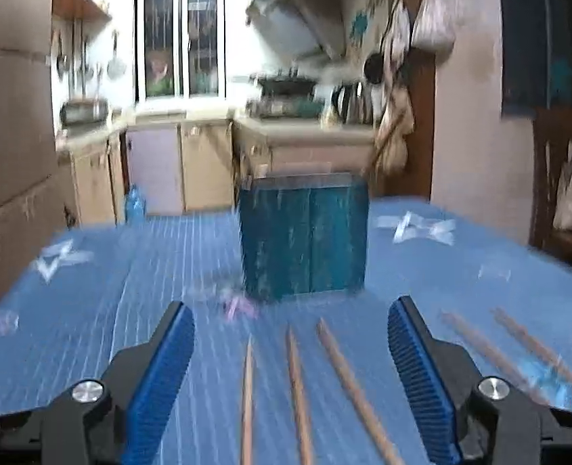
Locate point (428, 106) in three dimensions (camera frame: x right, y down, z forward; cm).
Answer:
(53.6, -46.8, 144.5)

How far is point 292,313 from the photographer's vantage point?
45.4 centimetres

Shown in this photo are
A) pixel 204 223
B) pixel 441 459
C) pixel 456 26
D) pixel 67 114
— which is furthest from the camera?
pixel 67 114

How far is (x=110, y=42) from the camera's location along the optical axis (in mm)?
2952

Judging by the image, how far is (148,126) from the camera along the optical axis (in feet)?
9.395

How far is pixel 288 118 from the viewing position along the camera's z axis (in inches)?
85.09

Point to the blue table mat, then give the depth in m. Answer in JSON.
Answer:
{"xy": [128, 302], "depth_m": 0.480}

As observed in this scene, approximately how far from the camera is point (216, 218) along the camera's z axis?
0.789 meters

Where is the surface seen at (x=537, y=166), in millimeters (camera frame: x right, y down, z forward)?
(1150, -286, 1633)

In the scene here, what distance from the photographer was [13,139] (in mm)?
820

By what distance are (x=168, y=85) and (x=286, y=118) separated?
1.656 m

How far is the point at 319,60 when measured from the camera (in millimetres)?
2437

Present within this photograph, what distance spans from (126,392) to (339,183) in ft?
1.240

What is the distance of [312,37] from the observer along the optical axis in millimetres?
2262

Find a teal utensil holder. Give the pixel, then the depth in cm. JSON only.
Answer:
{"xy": [302, 235], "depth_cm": 44.2}

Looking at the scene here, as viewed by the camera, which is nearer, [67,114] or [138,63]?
[67,114]

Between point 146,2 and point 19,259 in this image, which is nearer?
point 19,259

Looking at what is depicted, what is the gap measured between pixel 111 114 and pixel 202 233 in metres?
2.909

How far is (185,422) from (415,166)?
1459 mm
